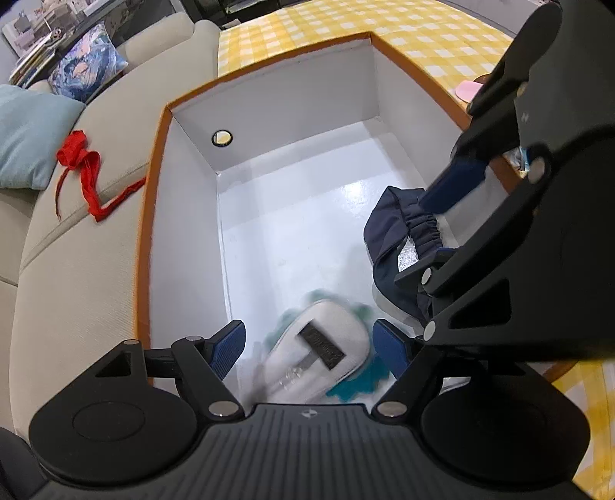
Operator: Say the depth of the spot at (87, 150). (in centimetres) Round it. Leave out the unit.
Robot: 45
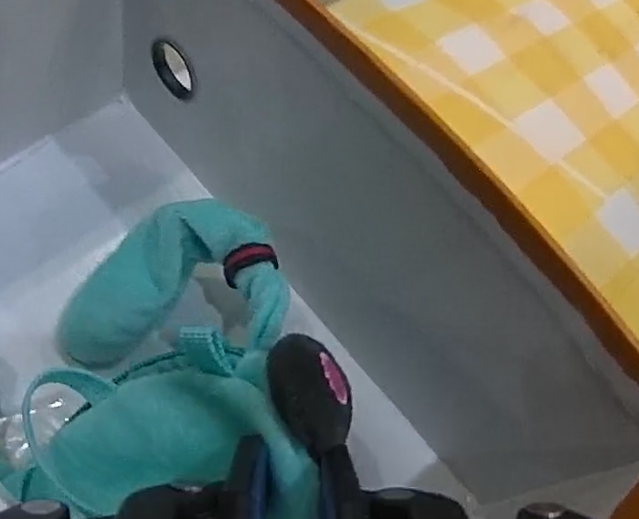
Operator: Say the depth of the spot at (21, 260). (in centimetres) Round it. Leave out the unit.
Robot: 22
